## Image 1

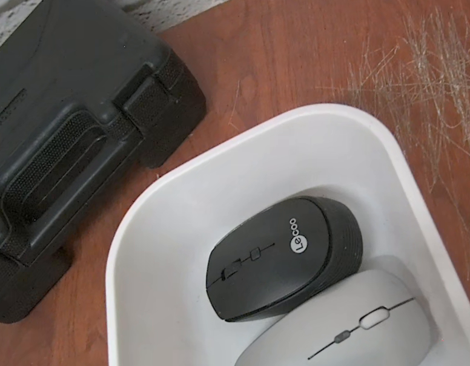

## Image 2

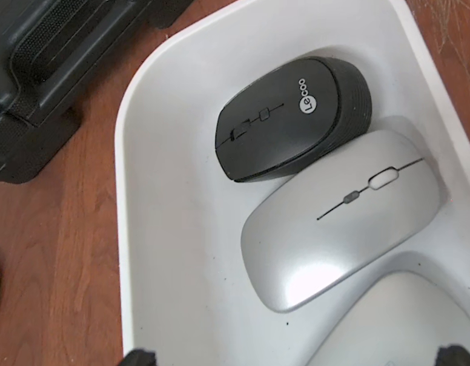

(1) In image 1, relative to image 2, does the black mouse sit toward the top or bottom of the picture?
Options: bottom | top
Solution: bottom
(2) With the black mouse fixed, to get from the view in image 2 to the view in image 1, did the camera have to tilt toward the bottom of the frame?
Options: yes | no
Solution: no
